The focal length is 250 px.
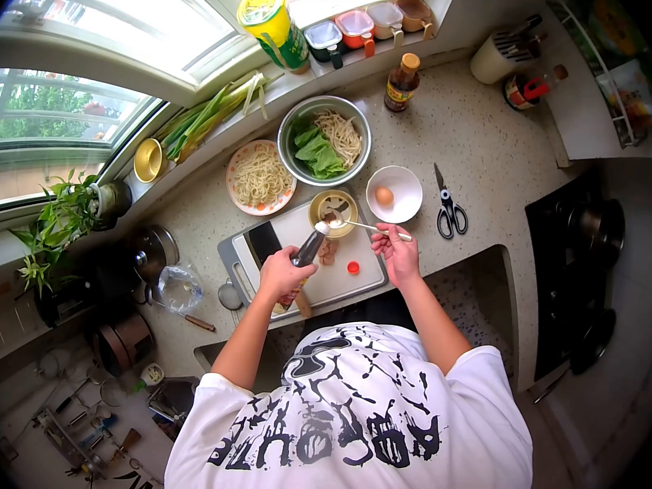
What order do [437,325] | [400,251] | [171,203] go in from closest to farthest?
[437,325]
[400,251]
[171,203]

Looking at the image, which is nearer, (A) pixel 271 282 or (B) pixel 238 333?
(B) pixel 238 333

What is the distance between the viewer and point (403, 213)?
58.6 centimetres

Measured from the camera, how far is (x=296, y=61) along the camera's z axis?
0.378 meters

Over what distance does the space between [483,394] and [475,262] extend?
1.229 meters

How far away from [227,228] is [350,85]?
21.05 inches

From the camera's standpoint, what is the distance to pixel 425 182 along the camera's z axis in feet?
1.988

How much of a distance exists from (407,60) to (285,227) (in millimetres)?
510

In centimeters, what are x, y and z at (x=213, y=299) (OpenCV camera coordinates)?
(-37.8, 18.7, 77.6)

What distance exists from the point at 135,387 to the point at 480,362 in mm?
1286

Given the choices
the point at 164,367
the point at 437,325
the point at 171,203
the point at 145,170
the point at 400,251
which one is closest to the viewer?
the point at 437,325

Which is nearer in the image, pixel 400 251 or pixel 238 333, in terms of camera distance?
pixel 238 333

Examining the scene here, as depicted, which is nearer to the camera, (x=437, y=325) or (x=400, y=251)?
(x=437, y=325)

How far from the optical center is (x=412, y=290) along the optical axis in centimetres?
48.1

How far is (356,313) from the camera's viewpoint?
671mm

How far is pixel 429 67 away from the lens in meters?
0.516

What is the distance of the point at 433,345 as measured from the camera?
431mm

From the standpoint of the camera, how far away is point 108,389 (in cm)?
67.1

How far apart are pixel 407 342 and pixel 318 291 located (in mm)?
292

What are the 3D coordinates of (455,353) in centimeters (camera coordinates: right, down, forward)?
(25.1, 21.0, 40.8)

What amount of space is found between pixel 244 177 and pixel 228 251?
0.772 feet

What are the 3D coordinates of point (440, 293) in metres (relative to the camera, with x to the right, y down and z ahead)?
(0.725, 0.310, 1.464)

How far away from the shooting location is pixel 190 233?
746 millimetres
